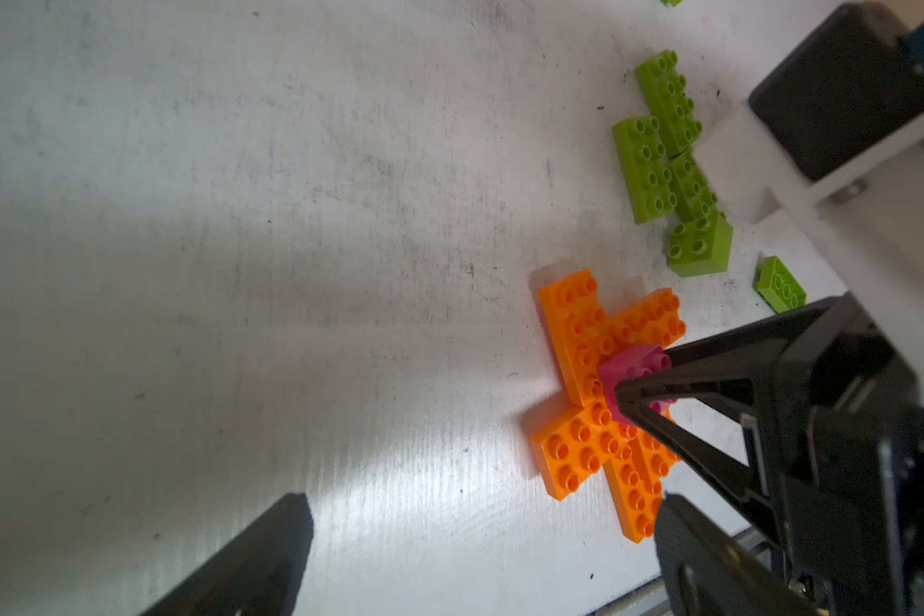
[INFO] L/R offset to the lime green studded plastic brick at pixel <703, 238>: 147 millimeters to the right
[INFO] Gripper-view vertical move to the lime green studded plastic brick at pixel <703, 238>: up
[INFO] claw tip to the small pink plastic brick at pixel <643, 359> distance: 124 millimeters
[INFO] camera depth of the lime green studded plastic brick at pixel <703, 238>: 237 millimeters
